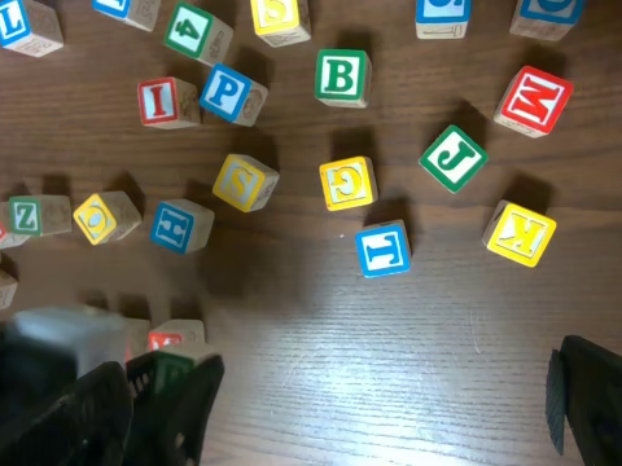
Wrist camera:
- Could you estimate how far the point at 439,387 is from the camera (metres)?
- 0.297 metres.
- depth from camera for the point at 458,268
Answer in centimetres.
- 28.2 centimetres.
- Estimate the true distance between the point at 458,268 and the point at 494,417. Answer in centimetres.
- 11.0 centimetres.
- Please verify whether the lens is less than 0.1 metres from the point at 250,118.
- No.
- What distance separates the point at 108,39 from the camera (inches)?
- 13.0 inches.
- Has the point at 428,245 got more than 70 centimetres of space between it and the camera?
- No.
